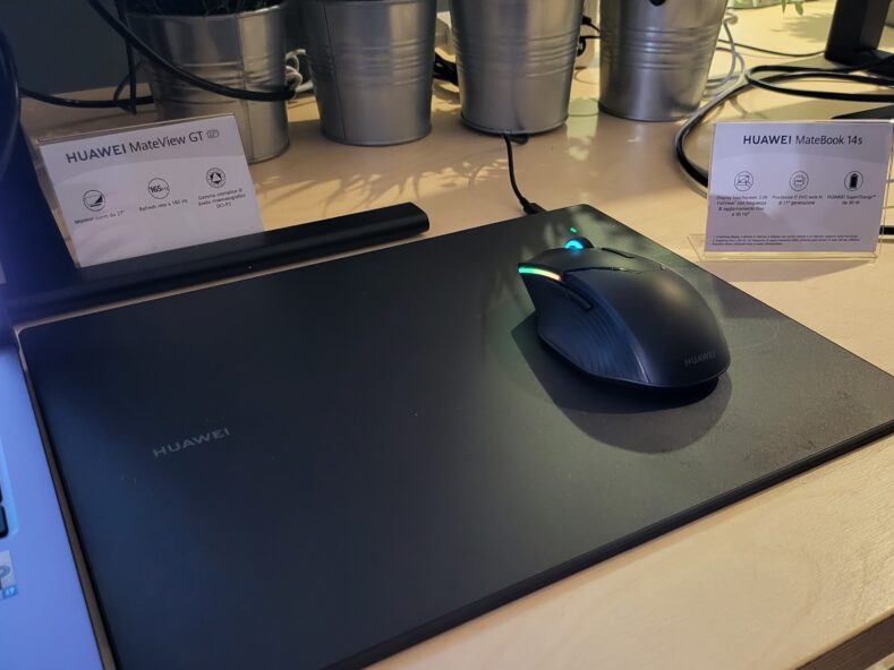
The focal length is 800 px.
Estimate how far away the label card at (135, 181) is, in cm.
45.9
